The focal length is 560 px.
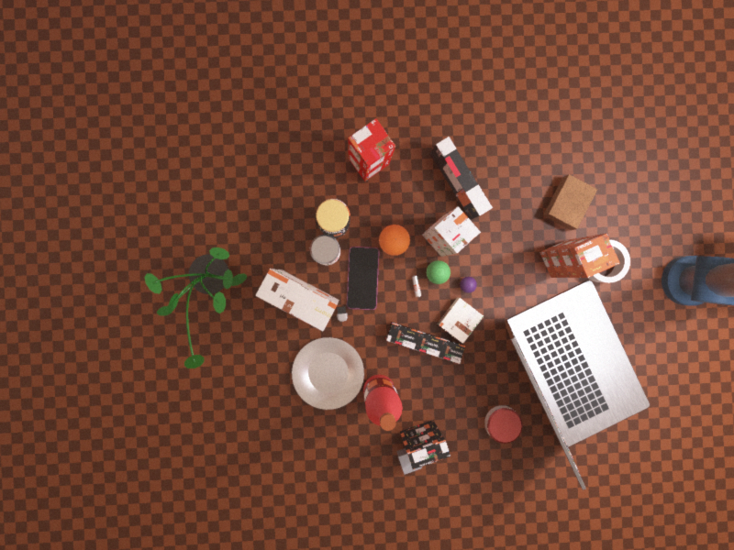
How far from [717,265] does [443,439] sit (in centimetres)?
71.0

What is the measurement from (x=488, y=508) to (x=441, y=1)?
4.082 feet

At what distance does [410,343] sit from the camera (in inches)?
51.78

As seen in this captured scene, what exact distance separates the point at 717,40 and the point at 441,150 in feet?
2.536

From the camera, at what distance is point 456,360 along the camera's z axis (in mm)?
1319

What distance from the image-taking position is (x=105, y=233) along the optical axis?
1.328 meters

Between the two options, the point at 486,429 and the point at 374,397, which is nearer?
the point at 374,397

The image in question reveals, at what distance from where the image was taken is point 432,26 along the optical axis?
1356mm

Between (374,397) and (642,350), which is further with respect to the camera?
(642,350)

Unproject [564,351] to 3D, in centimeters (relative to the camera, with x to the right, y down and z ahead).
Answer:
(48.1, 18.6, 135.2)

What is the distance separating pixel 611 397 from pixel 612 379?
0.045m

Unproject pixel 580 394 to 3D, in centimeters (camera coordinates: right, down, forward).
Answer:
(51.9, 29.1, 135.3)

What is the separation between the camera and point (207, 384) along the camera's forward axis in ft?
4.381

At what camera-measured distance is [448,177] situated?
1.325m

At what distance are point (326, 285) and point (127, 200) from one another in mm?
516

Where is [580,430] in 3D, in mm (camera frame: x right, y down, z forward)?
(520, 379, 1354)

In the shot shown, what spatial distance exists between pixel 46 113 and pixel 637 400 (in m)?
1.584

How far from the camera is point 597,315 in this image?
135.6 centimetres

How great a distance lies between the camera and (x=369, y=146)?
115.4cm

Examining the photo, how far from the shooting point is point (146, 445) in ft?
4.363

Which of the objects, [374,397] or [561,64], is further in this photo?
[561,64]
